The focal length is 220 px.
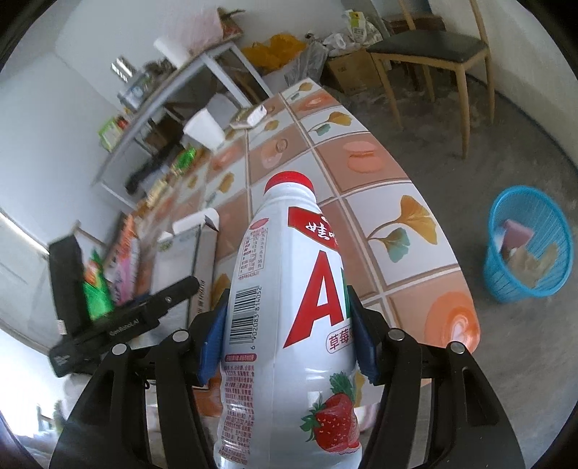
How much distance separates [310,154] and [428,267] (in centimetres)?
18.5

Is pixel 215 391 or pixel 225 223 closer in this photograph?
pixel 215 391

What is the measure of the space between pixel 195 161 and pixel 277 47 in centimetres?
142.0

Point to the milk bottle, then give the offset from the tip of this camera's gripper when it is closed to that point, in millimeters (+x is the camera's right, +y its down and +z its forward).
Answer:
(289, 306), offset (0, -11, -48)

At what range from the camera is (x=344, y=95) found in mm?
1067

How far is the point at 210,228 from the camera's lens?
25.7cm

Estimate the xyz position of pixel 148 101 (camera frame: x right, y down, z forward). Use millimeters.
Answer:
(-595, -590, 687)

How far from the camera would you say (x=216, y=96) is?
1.24 meters

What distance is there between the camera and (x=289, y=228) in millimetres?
96

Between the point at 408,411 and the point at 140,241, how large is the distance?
57.4 centimetres

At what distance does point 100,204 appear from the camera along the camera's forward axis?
1526 mm

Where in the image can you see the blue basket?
(527, 245)

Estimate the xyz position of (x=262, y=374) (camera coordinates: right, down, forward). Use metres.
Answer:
(-0.009, 0.050, 0.071)

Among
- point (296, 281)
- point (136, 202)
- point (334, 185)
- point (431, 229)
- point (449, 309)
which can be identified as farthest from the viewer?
point (136, 202)

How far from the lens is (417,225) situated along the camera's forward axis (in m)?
0.16

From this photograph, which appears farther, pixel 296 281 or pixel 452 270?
pixel 452 270

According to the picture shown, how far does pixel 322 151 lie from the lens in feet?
0.81

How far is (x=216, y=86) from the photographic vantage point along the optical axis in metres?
1.45

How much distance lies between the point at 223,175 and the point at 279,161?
0.12 metres
